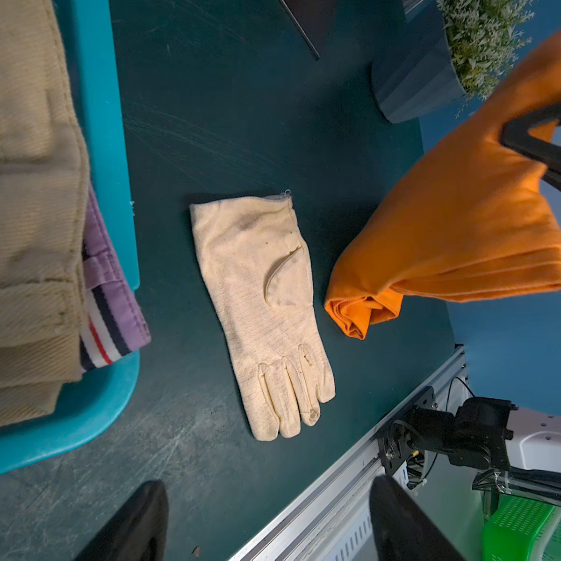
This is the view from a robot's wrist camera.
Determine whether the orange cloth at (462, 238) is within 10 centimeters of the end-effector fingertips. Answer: no
